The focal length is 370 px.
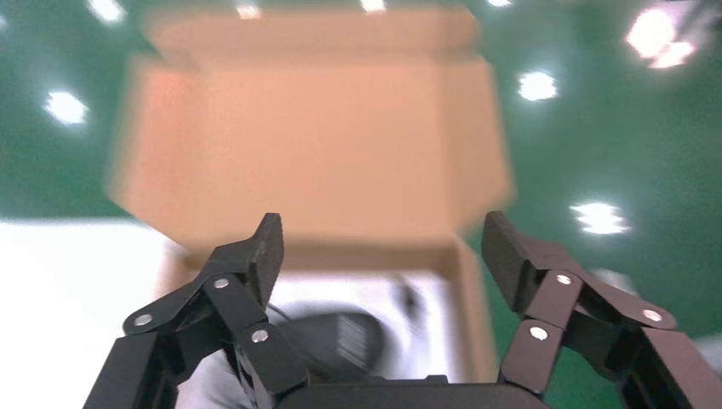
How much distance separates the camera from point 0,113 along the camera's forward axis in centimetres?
42.2

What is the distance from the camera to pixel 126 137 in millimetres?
400

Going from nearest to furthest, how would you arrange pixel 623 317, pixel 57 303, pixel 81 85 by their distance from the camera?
pixel 623 317
pixel 57 303
pixel 81 85

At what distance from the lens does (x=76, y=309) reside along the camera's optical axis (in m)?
0.320

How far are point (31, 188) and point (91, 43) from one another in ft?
0.708

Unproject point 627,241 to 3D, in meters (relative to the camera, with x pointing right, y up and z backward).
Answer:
(0.232, -0.029, -0.324)

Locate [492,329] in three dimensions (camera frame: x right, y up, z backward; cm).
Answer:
(10.4, -9.7, -29.9)

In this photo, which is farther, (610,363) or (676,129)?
(676,129)

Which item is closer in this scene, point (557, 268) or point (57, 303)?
point (557, 268)

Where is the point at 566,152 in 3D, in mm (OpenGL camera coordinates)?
(203, 57, -369)

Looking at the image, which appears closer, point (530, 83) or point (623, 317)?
point (623, 317)

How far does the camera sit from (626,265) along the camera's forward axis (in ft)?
1.032

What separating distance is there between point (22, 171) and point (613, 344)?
0.516 m

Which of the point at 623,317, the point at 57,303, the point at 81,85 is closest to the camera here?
the point at 623,317

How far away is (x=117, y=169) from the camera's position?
382mm

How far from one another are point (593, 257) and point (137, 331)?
342mm

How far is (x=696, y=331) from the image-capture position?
28.9 centimetres

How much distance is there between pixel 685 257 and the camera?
31.6 centimetres

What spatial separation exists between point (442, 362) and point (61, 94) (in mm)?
510

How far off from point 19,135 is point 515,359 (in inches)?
21.22

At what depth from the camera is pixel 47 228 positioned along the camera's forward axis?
35.5 centimetres

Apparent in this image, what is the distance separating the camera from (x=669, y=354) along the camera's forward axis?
0.081 meters

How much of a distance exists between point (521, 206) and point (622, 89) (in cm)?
19.9
